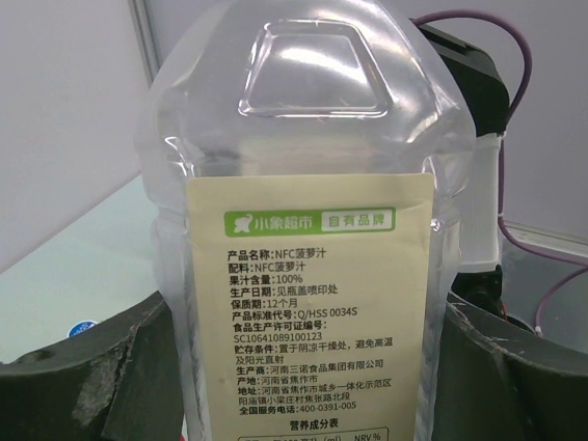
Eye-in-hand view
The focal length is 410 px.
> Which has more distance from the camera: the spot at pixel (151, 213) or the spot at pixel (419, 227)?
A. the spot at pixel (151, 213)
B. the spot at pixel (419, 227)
A. the spot at pixel (151, 213)
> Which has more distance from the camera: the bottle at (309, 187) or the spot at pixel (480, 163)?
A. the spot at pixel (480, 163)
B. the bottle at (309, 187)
A. the spot at pixel (480, 163)
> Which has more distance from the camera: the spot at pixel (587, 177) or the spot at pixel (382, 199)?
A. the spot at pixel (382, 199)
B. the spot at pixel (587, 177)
B. the spot at pixel (587, 177)
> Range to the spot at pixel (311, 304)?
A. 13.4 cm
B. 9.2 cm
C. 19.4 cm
B. 9.2 cm
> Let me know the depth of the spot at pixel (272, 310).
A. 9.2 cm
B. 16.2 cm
A. 9.2 cm
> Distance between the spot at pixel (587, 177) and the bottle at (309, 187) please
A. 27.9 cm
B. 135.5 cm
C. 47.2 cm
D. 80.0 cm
D. 80.0 cm
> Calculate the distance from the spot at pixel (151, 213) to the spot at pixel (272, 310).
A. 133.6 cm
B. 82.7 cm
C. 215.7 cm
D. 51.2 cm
B. 82.7 cm
